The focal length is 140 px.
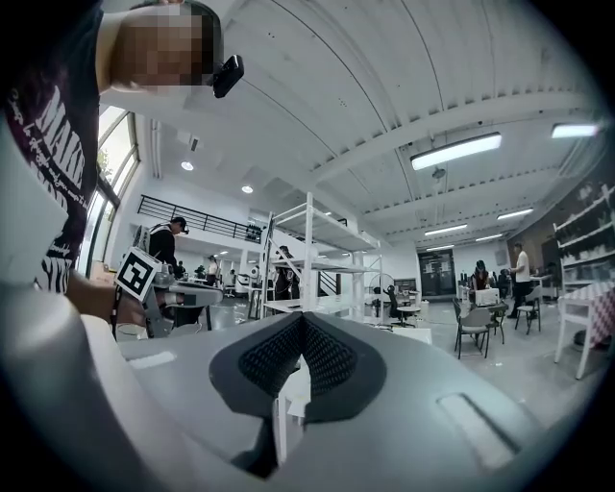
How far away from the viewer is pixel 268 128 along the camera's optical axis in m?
1.421

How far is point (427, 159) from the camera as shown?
122.0 cm

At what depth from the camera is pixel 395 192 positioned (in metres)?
2.523

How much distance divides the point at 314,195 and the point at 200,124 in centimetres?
192.9

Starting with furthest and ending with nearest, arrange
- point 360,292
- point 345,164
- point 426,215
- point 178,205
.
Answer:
point 178,205 → point 426,215 → point 360,292 → point 345,164

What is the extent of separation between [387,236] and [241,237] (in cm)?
644.2

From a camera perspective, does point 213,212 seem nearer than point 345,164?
No

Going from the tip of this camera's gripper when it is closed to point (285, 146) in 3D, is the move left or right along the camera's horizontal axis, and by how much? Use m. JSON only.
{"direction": "left", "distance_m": 0.262}

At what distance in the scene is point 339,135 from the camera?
151.1cm

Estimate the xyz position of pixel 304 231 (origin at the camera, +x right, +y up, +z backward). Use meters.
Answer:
(-0.025, 0.137, -1.761)

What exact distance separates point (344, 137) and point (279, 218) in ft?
4.225

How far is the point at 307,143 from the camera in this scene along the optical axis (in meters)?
1.656

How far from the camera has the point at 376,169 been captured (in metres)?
2.007

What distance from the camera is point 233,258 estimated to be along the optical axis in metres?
6.806

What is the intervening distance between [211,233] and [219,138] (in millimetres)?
5495

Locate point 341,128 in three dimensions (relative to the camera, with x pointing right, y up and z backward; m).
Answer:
(0.411, 1.326, -1.403)

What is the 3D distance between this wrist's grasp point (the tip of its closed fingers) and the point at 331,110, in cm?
181.8

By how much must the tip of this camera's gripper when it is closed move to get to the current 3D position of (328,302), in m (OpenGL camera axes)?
(0.244, -0.595, -1.381)

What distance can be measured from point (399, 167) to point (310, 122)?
4.912ft

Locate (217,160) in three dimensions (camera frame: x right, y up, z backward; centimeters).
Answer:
(-294.4, 271.0, -401.0)

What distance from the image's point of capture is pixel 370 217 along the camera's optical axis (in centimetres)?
345.2

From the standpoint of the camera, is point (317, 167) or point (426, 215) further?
point (426, 215)

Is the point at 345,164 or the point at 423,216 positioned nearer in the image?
the point at 345,164

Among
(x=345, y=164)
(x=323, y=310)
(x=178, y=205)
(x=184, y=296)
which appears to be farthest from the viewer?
(x=178, y=205)

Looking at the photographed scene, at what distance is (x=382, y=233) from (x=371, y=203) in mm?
2245

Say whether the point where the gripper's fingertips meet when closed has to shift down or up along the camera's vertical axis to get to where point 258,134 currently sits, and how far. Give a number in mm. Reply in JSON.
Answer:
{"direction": "up", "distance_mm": 1385}

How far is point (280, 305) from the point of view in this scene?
1.253 metres
